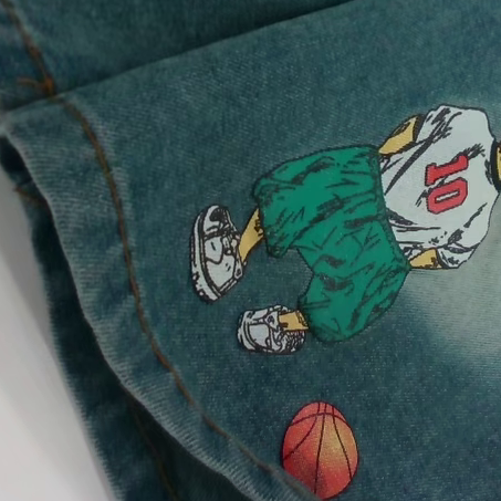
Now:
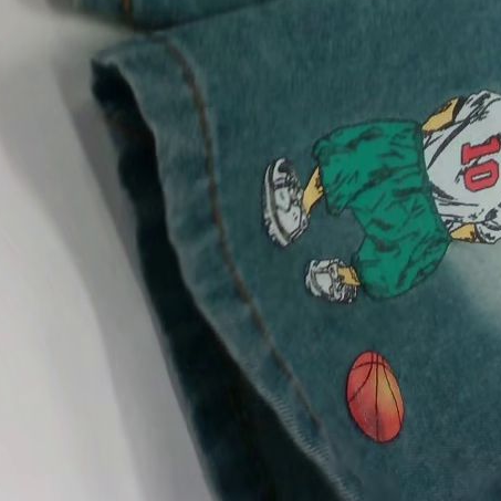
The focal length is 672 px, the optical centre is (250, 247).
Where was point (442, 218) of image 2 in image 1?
[400, 246]
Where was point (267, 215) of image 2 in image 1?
[195, 269]
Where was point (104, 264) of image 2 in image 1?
[13, 348]
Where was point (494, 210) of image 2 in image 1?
[459, 231]
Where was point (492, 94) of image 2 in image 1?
[452, 108]
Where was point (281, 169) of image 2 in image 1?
[213, 218]
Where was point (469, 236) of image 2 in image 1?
[430, 262]
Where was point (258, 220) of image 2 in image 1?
[185, 275]
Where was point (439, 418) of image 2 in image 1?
[403, 464]
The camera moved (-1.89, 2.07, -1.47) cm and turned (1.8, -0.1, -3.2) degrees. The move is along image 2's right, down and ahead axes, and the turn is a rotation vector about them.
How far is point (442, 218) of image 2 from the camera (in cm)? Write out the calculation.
Same point in image 1: (400, 246)
Lens distortion: small
With the camera's turn undone = (400, 246) rotated by (-1.8, 0.1, 3.2) degrees = (401, 276)
Parallax in y = 276 - 218 = 58 px
Pixels from centre = 276 - 247 = 29 px
Depth = (focal length * move down - pixels from centre * move ahead) / parallax = (672 * 2.07 - 29 * (-1.47)) / 58 = (1391.04 - (-42.63)) / 58 = 1433.67 / 58 = 24.7 cm
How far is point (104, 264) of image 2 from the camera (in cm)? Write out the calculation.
Same point in image 1: (13, 348)
Lens distortion: small
With the camera's turn undone = (13, 348) rotated by (-1.8, 0.1, 3.2) degrees = (7, 356)
Parallax in x = 7 - 104 = -97 px
Pixels from centre = 7 - 250 = -243 px
Depth = (focal length * move right - pixels from centre * move ahead) / parallax = (672 * (-1.89) - (-243) * (-1.47)) / (-97) = (-1270.08 - 357.21) / (-97) = -1627.29 / (-97) = 16.8 cm
